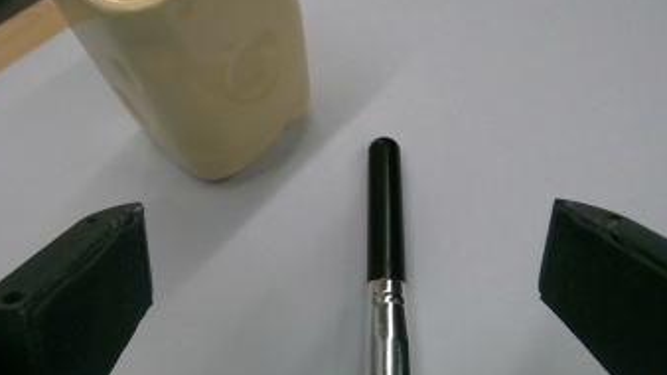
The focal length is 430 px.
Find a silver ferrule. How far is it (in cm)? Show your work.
Location: (387, 372)
Opposite edges: (370, 346), (407, 346)
Span in the image = 407 - 370 = 37 px
Physical span ≈ 1.4 cm
Depth = focal length · physical span / span in the image = 430 · 1.4 / 37 = 16.3 cm
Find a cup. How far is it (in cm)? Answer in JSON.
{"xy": [184, 20], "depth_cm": 15.0}
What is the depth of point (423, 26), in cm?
28.2
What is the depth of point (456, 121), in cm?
23.8
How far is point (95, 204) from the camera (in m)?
0.24
